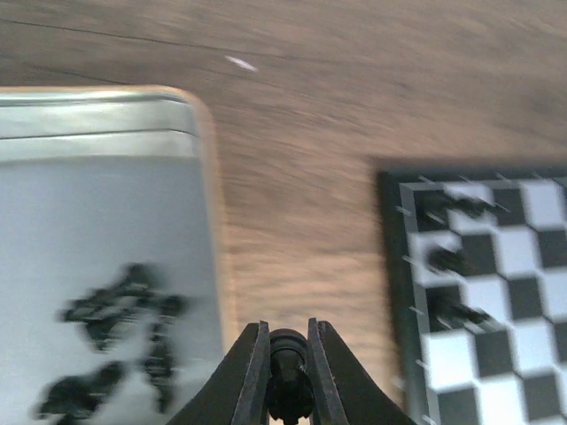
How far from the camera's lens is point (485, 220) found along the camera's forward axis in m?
0.23

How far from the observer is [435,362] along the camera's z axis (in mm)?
212

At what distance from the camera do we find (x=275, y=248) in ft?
0.72

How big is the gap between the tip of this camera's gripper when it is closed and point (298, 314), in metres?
0.12

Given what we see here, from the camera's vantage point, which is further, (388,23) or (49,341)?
(388,23)

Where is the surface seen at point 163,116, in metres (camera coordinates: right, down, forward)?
(-0.066, -0.053, 0.186)

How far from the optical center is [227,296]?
208 mm

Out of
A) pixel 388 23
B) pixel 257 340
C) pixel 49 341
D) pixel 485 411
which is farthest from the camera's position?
pixel 388 23

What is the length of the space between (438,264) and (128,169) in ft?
0.65

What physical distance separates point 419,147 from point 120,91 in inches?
7.78

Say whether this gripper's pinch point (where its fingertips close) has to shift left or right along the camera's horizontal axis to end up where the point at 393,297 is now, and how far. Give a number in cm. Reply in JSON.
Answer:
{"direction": "right", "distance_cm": 6.8}

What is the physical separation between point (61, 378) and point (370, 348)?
17.7 cm

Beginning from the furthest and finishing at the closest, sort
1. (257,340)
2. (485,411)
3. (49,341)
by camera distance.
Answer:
(485,411) → (49,341) → (257,340)

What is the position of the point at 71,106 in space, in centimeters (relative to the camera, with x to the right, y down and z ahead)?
(-10.3, -5.2, 16.4)

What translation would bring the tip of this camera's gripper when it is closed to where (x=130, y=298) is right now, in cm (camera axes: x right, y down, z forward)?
(-8.4, 1.0, 8.9)

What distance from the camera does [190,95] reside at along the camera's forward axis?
222 millimetres

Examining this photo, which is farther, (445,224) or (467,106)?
(467,106)

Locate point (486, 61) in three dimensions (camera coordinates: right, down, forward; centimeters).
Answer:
(16.3, -12.5, 27.9)

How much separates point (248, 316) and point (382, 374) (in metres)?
0.09

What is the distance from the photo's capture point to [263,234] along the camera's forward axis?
218mm

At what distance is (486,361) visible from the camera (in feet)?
0.72

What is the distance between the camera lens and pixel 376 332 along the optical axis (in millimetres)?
224

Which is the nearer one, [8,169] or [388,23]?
[8,169]

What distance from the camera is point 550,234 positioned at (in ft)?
0.81

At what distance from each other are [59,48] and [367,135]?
0.667ft

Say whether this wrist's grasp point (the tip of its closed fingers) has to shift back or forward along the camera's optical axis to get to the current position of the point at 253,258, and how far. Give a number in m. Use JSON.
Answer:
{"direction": "forward", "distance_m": 0.119}

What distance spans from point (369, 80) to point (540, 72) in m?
0.16
